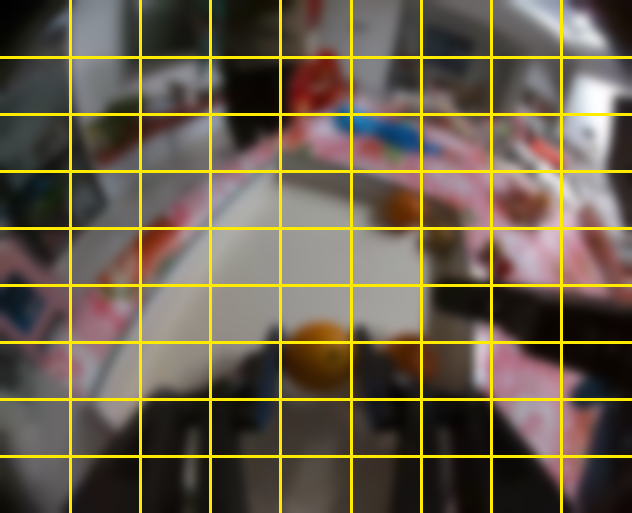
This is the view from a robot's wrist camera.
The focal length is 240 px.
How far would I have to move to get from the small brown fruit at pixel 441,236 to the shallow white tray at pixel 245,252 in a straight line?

I get 18.2 cm.

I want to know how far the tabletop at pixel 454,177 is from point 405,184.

They're about 13.1 cm apart.

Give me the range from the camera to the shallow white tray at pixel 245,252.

Maybe 19.9 cm.

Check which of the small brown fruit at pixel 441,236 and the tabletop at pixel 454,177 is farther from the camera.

The tabletop.

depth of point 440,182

About 33.2 cm from the camera.

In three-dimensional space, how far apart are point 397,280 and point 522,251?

It's about 24.2 cm.

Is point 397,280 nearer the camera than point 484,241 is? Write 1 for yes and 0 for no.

1

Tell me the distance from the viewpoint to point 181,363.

The depth is 13.6 cm.

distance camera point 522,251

That's 26.3 cm.

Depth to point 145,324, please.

Maybe 12.7 cm.

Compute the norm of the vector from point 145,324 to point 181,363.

Just about 3.5 cm.

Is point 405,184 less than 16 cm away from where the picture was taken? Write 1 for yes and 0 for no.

0

